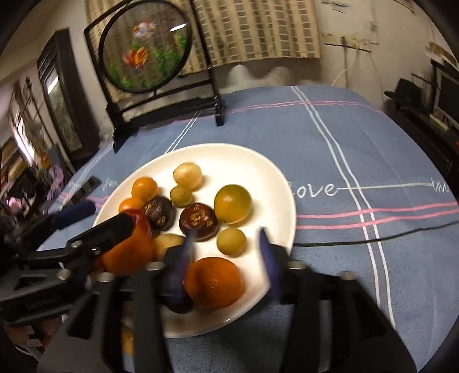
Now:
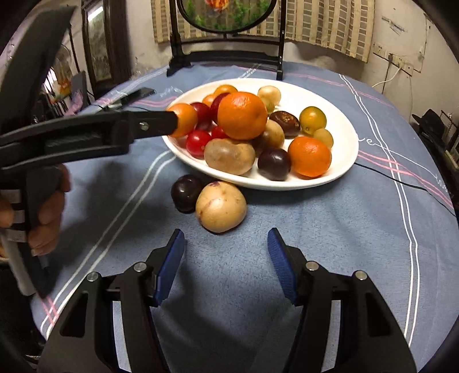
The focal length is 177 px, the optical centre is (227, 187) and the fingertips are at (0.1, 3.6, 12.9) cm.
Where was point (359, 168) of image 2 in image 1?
[308, 250]
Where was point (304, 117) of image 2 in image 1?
[218, 206]
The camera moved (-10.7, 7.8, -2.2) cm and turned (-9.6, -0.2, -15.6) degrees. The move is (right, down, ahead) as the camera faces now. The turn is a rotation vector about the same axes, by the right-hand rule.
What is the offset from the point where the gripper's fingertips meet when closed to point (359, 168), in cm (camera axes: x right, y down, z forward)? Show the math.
In image 1: (308, 250)
Lens distortion: too large to triangulate
Depth by eye: about 17.8 cm
Right of the camera: about 16.8 cm
Down from the camera: about -2.4 cm
Offset = (right, down, depth) - fingertips = (16.8, -2.4, 17.8) - (0.1, 3.6, 12.9) = (16.7, -6.0, 4.9) cm
Between the fingers? no
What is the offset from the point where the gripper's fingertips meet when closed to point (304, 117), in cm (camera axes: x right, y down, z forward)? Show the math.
In image 1: (218, 206)
Lens distortion: too large to triangulate
Depth by eye: about 19.7 cm
Right of the camera: about 9.9 cm
Down from the camera: about -8.9 cm
Offset = (right, down, depth) - fingertips = (9.9, -8.9, 19.7) - (0.1, 3.6, 12.9) = (9.8, -12.5, 6.8) cm
Between the fingers? no
